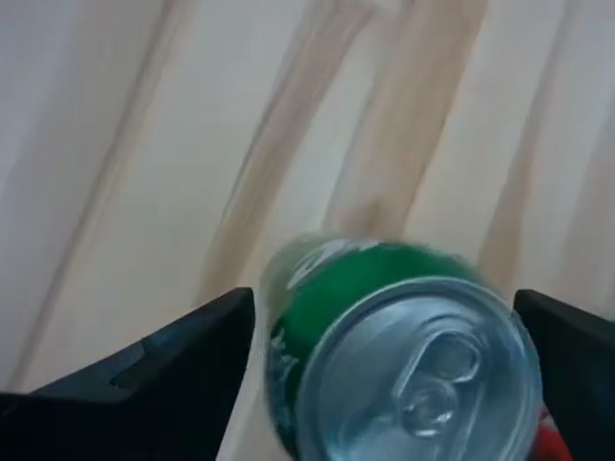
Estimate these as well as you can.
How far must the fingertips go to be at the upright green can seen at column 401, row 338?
My estimate: 0.029 m.
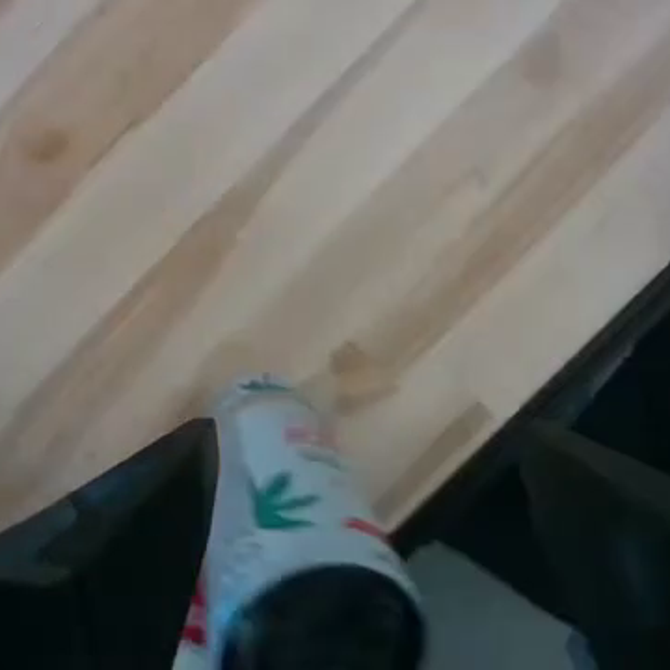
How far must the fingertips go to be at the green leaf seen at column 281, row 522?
My estimate: 0.065 m.
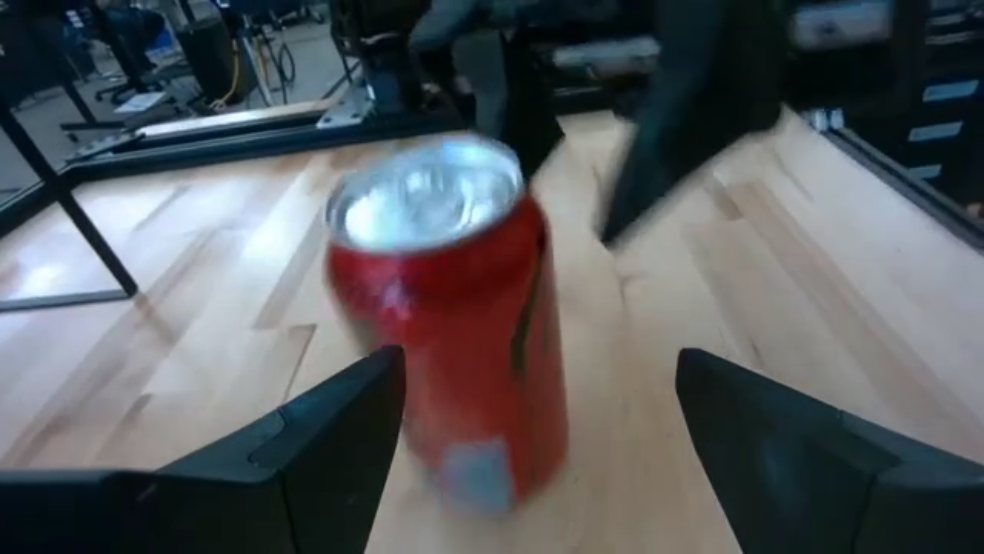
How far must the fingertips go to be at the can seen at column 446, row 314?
My estimate: 0.027 m.
